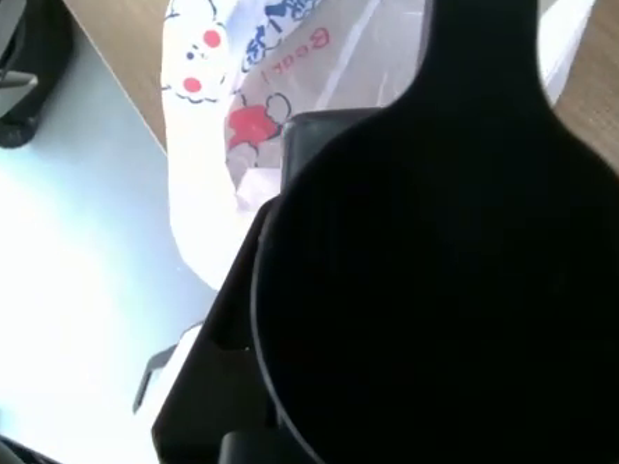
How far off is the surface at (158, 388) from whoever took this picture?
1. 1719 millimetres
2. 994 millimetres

2

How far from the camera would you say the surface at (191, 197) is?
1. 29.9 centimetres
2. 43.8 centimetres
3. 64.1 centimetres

1

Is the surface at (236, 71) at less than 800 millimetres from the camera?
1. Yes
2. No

1

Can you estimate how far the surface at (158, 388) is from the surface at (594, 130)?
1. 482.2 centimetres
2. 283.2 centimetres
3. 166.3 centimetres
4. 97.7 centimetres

4

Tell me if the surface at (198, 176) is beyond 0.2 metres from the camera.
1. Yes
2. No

1

